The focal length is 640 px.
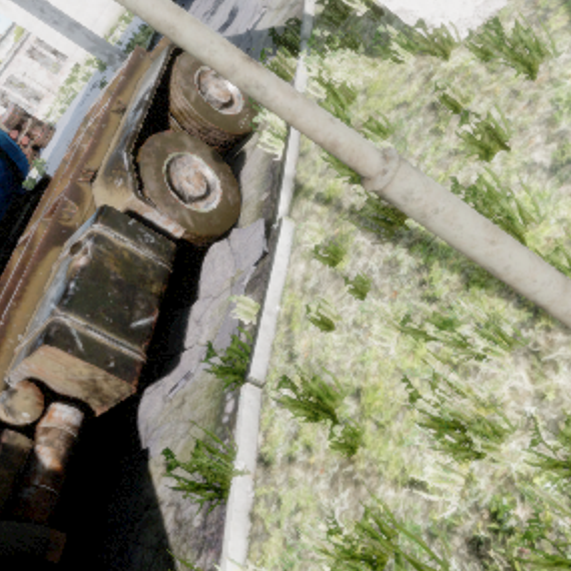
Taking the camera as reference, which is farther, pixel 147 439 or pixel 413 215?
pixel 147 439

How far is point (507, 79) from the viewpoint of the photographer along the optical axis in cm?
418

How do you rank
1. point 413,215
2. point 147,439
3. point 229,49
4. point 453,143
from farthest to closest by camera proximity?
1. point 147,439
2. point 453,143
3. point 413,215
4. point 229,49

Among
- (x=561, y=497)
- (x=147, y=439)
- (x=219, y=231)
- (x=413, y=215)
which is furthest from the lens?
(x=219, y=231)

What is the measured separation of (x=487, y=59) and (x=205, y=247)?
3.47 metres

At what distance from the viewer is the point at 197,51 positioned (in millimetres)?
1927

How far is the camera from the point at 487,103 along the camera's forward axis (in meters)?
4.24

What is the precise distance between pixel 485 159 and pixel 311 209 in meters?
1.91

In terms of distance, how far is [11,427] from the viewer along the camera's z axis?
4.97 meters

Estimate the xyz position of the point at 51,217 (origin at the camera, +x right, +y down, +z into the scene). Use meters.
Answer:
(-2.48, -0.75, 6.60)

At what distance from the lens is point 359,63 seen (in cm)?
577

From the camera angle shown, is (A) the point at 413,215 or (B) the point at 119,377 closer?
(A) the point at 413,215

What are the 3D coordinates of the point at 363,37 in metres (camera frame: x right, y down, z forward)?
(0.81, -2.60, 6.37)

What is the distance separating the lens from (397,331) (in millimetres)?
3947

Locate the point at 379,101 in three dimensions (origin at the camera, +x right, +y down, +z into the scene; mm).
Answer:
(818, -1631, 5458)

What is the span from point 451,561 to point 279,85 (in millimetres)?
2202

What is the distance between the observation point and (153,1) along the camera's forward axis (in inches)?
71.6

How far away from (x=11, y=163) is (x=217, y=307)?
22.9ft

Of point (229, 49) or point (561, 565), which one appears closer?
point (229, 49)

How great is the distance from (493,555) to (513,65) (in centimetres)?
262

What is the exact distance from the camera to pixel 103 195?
6.28 meters

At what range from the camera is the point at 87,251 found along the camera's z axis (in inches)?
201

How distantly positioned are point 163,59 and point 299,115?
17.8 ft
